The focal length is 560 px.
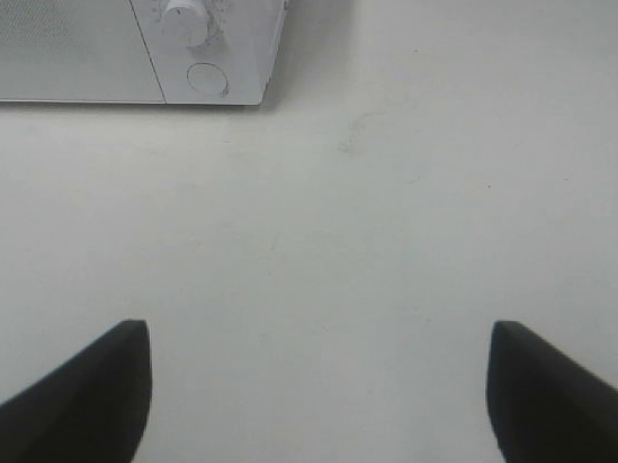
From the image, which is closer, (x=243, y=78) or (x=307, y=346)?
(x=307, y=346)

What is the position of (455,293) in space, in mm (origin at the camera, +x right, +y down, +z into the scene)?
(105, 44, 401)

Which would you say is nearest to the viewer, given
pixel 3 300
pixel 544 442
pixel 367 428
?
pixel 544 442

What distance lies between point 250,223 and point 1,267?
0.194 meters

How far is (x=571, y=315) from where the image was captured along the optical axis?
15.11 inches

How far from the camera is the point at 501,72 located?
21.86 inches

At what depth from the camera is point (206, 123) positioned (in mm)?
539

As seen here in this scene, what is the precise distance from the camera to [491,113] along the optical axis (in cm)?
51.8

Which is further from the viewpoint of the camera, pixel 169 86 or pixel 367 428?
pixel 169 86

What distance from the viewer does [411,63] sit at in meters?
0.574

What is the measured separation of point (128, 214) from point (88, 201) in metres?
0.042

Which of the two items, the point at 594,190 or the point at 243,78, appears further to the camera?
the point at 243,78

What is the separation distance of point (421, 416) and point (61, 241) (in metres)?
0.308

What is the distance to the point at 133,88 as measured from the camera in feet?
1.721

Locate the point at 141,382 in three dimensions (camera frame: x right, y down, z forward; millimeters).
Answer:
(-32, 29, 109)

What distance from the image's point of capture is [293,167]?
1.617ft

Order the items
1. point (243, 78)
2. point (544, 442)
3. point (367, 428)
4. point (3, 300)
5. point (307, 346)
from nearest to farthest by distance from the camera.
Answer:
point (544, 442)
point (367, 428)
point (307, 346)
point (3, 300)
point (243, 78)

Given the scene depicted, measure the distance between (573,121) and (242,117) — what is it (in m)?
0.306

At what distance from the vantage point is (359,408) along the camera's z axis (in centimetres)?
35.5

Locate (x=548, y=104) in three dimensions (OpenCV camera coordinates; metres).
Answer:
(0.224, -0.119, 0.521)

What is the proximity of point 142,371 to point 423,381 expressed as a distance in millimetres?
282

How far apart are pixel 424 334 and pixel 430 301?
27 mm

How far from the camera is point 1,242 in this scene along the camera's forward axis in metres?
0.463
